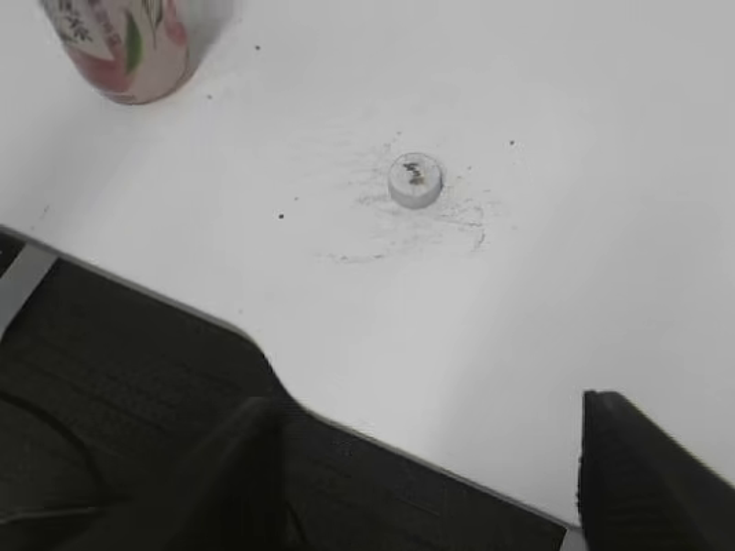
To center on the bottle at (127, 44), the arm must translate left.
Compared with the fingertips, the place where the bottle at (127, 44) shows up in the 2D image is higher.
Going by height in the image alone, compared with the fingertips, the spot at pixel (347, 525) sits lower.
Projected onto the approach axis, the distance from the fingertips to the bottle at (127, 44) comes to 28.7cm.
